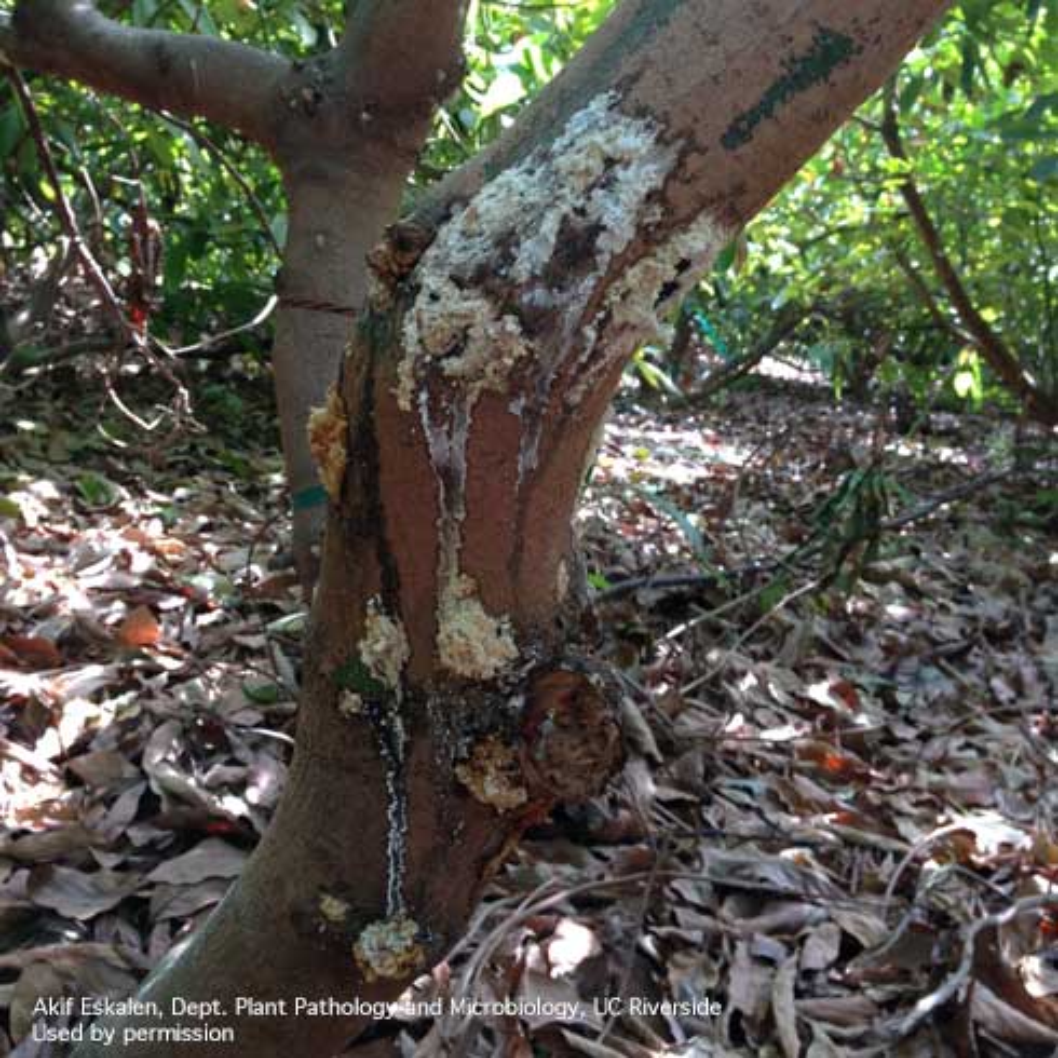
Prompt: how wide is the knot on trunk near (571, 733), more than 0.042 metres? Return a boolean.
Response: true

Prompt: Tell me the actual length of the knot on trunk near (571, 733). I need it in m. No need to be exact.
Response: 0.1

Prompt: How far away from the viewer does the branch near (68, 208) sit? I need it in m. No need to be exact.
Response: 1.9

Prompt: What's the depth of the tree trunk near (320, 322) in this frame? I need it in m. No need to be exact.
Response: 1.7

